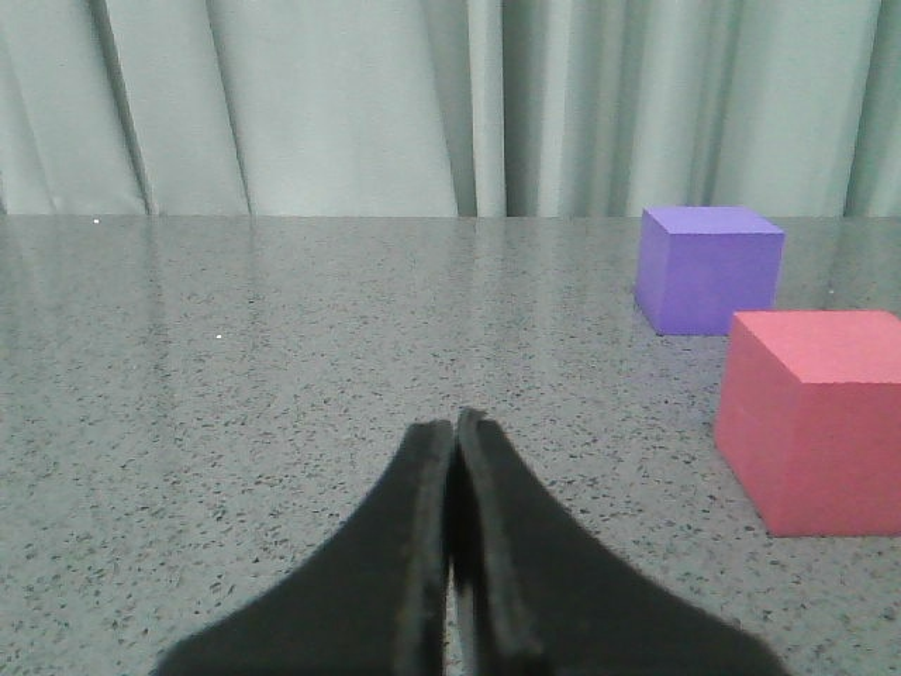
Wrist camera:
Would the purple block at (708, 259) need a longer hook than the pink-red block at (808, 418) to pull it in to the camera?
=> yes
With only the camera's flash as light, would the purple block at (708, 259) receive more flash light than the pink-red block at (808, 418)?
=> no
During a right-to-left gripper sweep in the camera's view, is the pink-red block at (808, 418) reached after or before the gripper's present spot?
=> before
